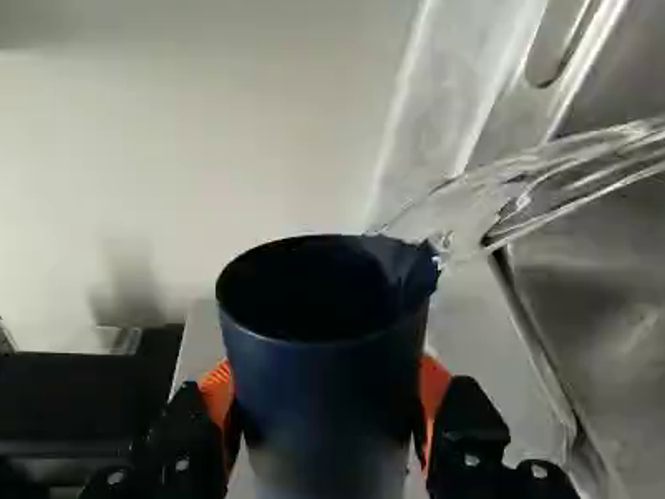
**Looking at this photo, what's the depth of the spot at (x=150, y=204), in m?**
0.534 meters.

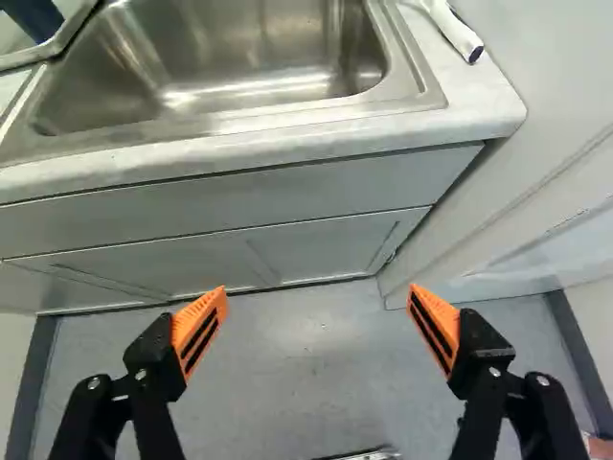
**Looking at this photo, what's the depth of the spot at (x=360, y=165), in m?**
0.323 meters.

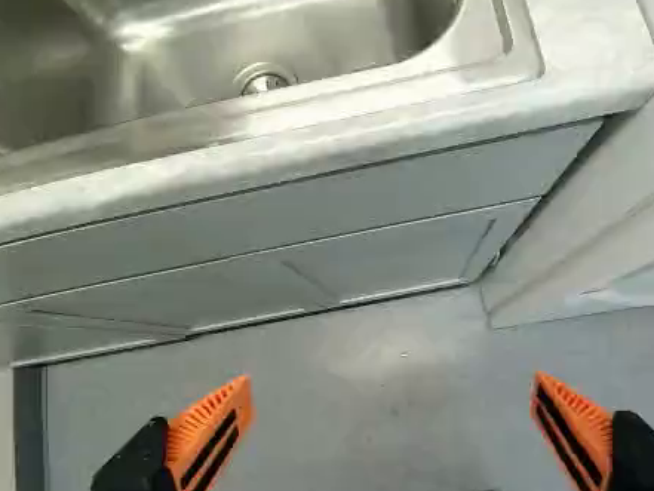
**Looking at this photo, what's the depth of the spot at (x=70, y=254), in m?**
0.465 meters.

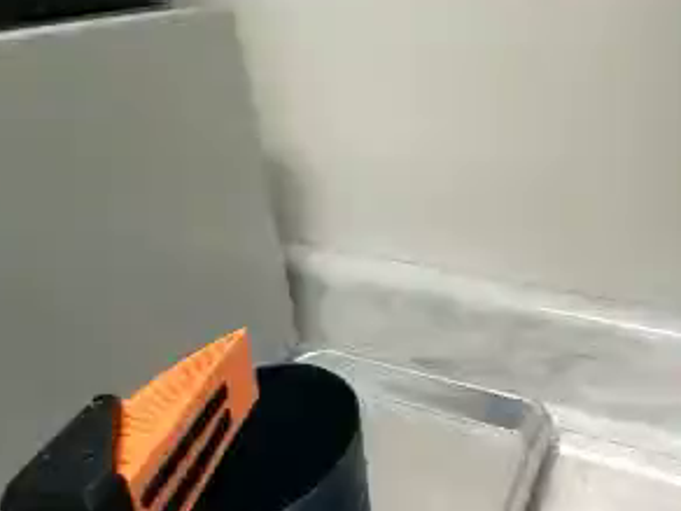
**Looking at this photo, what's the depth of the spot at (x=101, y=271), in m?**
0.353 meters.

